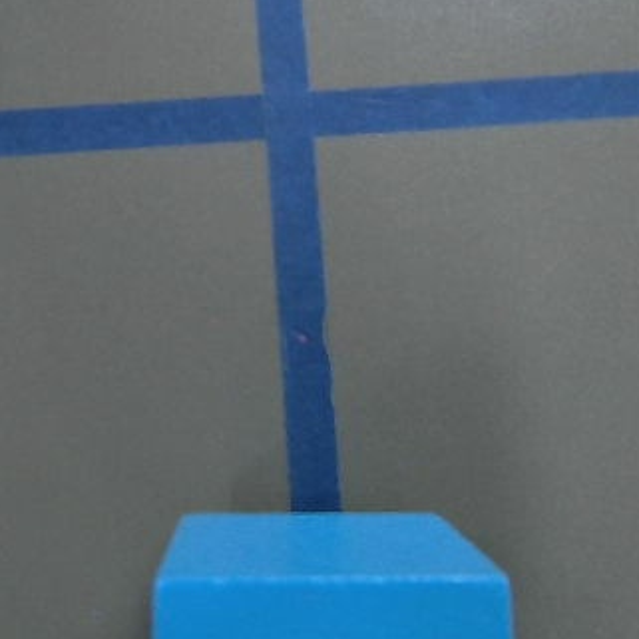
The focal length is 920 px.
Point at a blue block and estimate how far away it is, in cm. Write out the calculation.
Pixel: (289, 600)
Endpoints: (156, 601), (510, 601)
Size in the image = 510 − 156 = 354 px
Actual size ≈ 4.7 cm
Depth = focal length × actual size ÷ size in the image = 920 × 4.7 ÷ 354 = 12.2 cm
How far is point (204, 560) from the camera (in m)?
0.130
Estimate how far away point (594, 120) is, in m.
0.192
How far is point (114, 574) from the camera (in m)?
0.177
